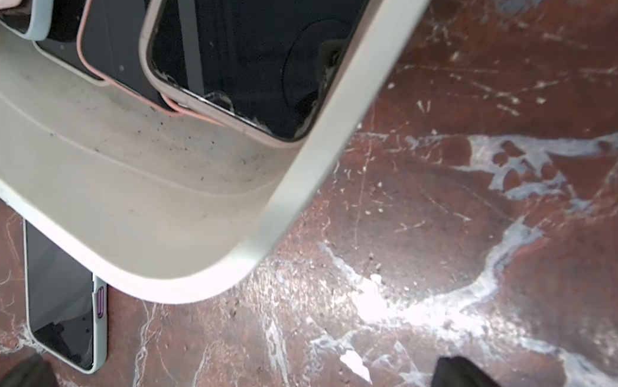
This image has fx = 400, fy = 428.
* **distance camera to pixel <15, 375>:** 0.078 m.
* **pixel <115, 321> z-depth:** 0.259 m.
* **camera range to pixel <119, 65>:** 0.188 m.
* **distance camera to pixel <18, 351>:** 0.308 m.
